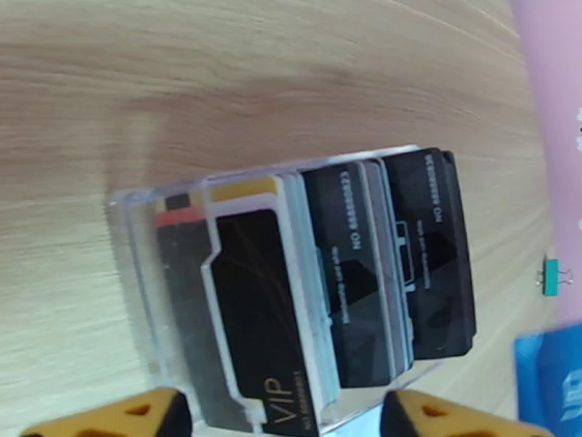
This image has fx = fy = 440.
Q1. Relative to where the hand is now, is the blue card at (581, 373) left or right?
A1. right

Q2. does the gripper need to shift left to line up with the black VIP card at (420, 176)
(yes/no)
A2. no

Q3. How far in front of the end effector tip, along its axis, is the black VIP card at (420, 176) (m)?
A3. 0.095 metres

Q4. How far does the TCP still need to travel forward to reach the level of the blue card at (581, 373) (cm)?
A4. 1.4 centimetres

